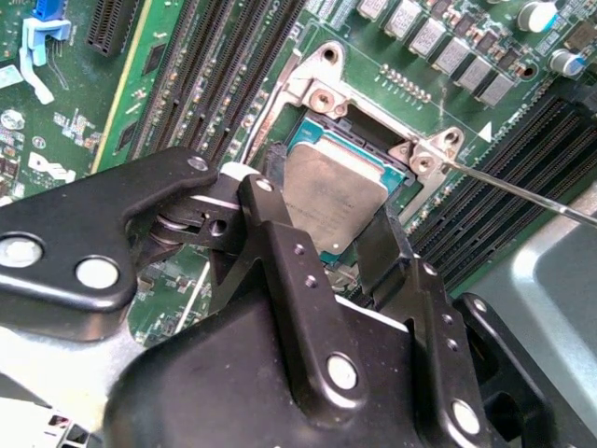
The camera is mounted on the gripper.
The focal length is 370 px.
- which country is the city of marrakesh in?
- marrakesh is in morocco.
- Okay, the surface at [370, 145] versus the surface at [136, 316]: which one's closer to the camera?
- the surface at [370, 145]
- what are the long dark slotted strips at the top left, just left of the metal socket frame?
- they're memory slots on the circuit board.
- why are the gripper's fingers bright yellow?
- they aren't yellow, the gripper's fingers are black.
- Estimate depth: the surface at [283, 218]. (Unit: mm)
- approximately 98 mm
- So how far away from us is the cpu near [336, 191] in this picture? (Unit: mm)
- approximately 144 mm
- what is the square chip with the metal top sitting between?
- the black gripper fingers
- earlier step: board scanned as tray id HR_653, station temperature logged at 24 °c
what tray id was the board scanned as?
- HR_653
